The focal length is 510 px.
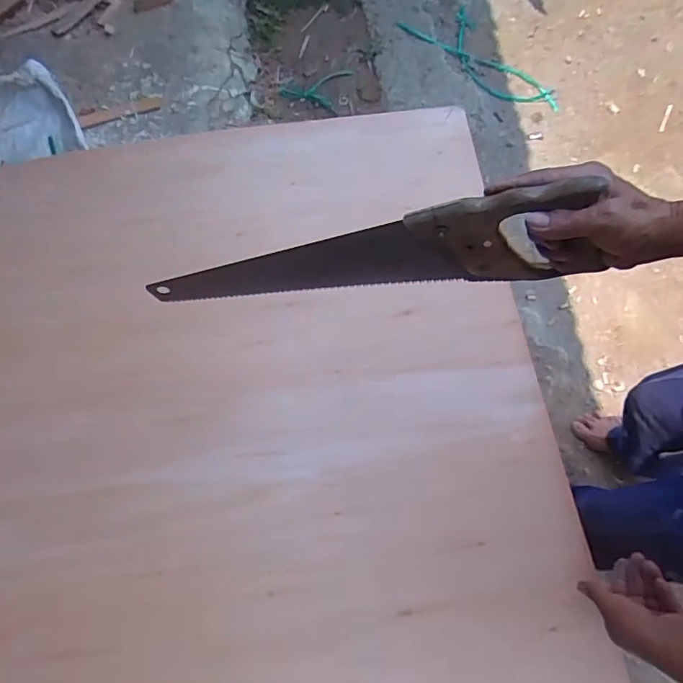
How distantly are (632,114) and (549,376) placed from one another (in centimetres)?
91.3

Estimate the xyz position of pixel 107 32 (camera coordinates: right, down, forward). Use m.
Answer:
(-0.663, -0.875, 1.459)

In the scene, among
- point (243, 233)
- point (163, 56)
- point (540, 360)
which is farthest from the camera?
point (163, 56)

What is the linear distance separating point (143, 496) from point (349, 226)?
522mm

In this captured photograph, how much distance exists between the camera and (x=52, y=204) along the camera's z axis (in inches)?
34.02

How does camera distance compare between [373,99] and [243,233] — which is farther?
[373,99]

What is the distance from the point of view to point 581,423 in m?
1.199

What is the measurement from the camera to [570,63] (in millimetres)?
1651

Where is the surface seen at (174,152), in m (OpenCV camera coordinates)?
(-0.285, -0.323, 0.879)

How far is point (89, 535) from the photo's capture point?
0.694 m

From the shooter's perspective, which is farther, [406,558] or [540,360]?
[540,360]

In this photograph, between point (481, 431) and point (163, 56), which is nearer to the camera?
point (481, 431)

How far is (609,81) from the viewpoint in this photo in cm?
161.4

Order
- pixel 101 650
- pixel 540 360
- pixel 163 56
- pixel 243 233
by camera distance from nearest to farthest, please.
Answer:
1. pixel 101 650
2. pixel 243 233
3. pixel 540 360
4. pixel 163 56

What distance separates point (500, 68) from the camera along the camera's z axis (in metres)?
1.597

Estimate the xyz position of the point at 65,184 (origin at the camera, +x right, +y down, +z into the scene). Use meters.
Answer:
(-0.469, -0.267, 0.873)

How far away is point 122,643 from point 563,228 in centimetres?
69.8

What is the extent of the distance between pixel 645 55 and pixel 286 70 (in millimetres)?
1139

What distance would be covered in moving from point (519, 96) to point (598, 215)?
136.5cm

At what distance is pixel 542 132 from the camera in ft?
5.032

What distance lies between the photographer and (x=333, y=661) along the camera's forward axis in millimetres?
652

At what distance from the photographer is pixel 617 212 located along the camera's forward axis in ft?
1.340

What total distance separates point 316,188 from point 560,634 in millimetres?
750
